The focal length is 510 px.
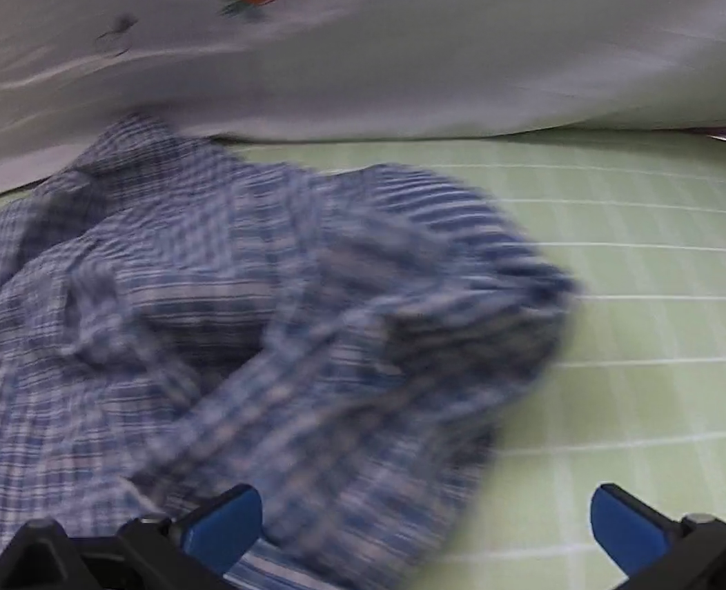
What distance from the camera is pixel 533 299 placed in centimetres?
17.7

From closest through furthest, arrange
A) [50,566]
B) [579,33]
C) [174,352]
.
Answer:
[50,566] < [174,352] < [579,33]

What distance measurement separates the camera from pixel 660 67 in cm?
30.5

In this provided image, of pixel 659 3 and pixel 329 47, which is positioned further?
pixel 329 47

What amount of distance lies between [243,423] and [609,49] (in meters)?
0.34

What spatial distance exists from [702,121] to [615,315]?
23.2 centimetres

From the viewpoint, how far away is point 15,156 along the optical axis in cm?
46.9

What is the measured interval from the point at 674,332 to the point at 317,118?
304 millimetres

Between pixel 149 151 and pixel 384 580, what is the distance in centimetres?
32.3

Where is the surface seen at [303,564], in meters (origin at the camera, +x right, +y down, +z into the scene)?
(-0.024, 0.094, 0.163)

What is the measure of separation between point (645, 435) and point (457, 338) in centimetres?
10.1

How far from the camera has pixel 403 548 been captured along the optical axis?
16.4cm

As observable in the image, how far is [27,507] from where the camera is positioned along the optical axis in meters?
0.19

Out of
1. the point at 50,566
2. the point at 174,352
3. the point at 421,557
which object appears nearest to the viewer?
the point at 50,566

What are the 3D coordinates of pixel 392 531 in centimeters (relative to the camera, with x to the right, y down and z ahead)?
(0.9, 8.4, 16.8)

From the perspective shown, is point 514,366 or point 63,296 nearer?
point 514,366

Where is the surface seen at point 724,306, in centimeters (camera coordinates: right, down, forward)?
(20.0, 0.1, 23.4)

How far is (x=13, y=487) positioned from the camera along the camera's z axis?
0.20 meters

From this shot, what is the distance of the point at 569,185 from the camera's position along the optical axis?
0.32m

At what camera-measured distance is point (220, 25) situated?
0.35m

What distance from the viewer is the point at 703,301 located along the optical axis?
0.24 m

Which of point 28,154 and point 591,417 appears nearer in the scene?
point 591,417

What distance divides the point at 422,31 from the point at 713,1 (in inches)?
8.42
